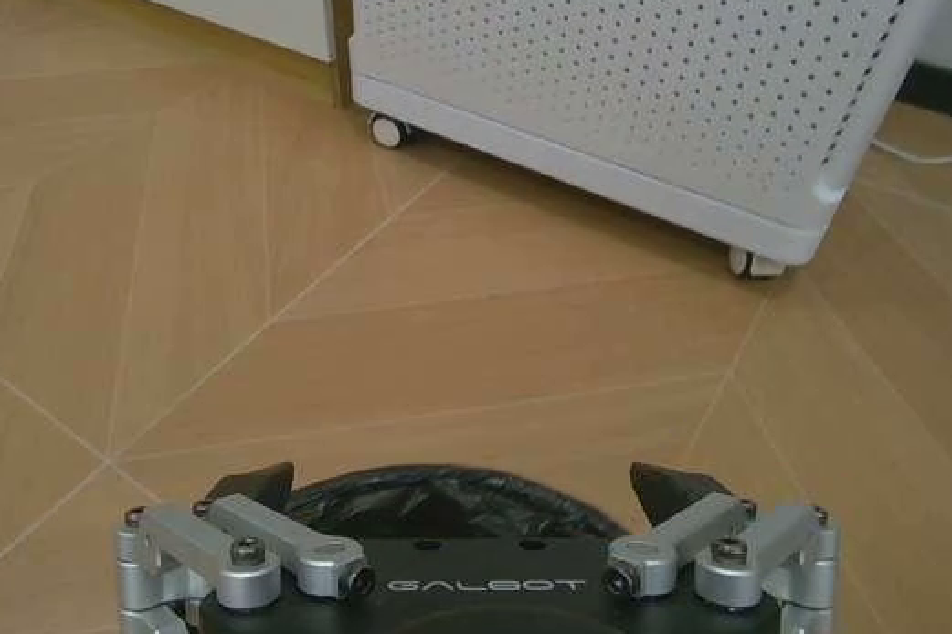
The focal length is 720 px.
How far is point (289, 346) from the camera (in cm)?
70.1
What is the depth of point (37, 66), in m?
1.075
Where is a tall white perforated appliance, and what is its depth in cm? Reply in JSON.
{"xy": [676, 37], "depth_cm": 62.5}
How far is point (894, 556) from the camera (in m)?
0.557
